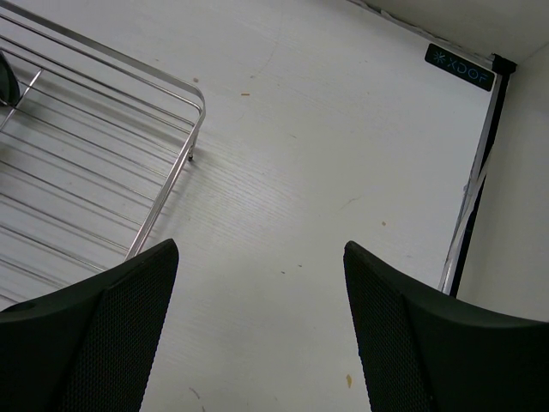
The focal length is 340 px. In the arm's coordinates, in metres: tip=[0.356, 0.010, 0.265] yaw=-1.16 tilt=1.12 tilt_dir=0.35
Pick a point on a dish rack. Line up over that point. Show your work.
Dish rack: at (99, 132)
Spot straight below the gripper: (240, 273)
Gap right in the picture ≈ -0.175 m
Gap up in the picture ≈ 0.165 m
Picture right, in the arm's axes = (cos(yaw), sin(yaw)) = (cos(-1.16), sin(-1.16)) = (0.399, -0.917)
Picture up, in the arm's axes = (-sin(yaw), cos(yaw)) = (0.917, 0.399)
Move = gap right × picture right + gap up × picture up = -0.175 × (0.399, -0.917) + 0.165 × (0.917, 0.399) = (0.081, 0.226) m
New position = tip + move = (0.356, 0.010) + (0.081, 0.226) = (0.437, 0.236) m
Length of the move = √(0.081² + 0.226²) = 0.240 m
Lined up before moving (within 0.02 m)? 0.240 ≥ 0.02, so no
